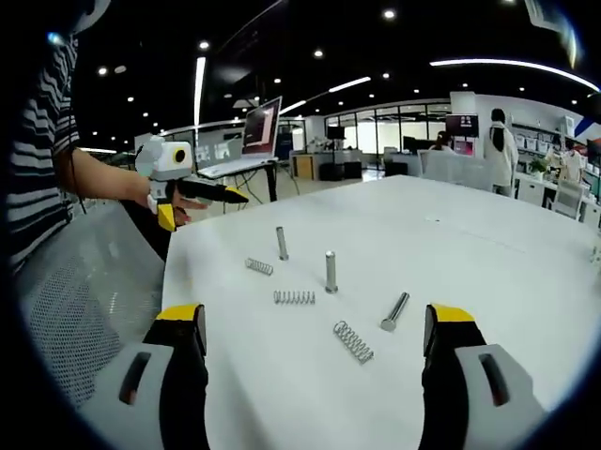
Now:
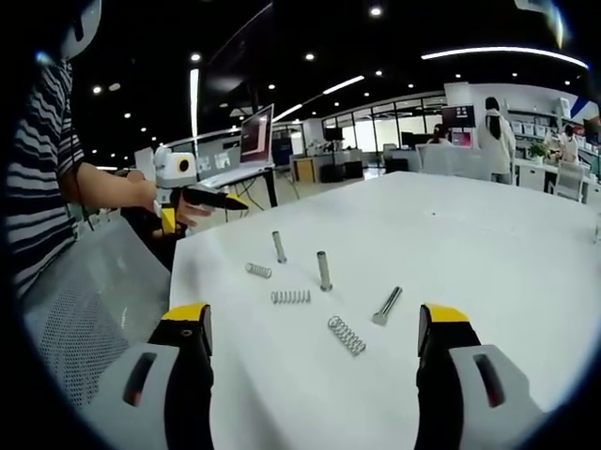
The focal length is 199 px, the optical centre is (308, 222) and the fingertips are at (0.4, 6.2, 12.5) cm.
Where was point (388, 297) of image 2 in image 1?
[396, 303]
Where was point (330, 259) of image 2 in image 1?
[337, 261]
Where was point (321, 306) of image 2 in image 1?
[326, 308]
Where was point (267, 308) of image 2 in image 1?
[268, 308]
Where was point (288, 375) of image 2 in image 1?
[291, 382]
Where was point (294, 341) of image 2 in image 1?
[297, 345]
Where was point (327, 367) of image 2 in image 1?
[333, 375]
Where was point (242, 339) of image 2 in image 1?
[241, 340]
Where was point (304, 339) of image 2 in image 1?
[309, 344]
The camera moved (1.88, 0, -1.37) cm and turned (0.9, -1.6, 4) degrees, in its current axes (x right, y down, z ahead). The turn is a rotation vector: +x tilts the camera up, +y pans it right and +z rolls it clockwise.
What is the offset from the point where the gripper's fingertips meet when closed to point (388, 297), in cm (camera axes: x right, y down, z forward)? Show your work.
Same point in image 1: (396, 303)
Lens distortion: too large to triangulate
Depth by eye ≈ 22.3 cm
Right of the camera ≈ 10.0 cm
Down from the camera ≈ 9.4 cm
From the fingertips = (right, down, depth) − fingertips = (10.0, 9.4, 22.3) − (0.4, 6.2, 12.5) = (9.6, 3.2, 9.8) cm
Would closing now pinch that exact spot? no
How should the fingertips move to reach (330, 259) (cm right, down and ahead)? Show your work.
Same point in image 1: (337, 261)
Lens distortion: too large to triangulate
Depth by eye ≈ 33.8 cm
Right of the camera = (x − centre x) × depth ÷ focal length = (330 − 308) × 33.8 ÷ 199 = 3.7 cm
Down from the camera = (y − centre y) × depth ÷ focal length = (259 − 222) × 33.8 ÷ 199 = 6.3 cm
From the fingertips = (right, down, depth) − fingertips = (3.7, 6.3, 33.8) − (0.4, 6.2, 12.5) = (3.3, 0.1, 21.3) cm
Would closing now pinch that exact spot? no
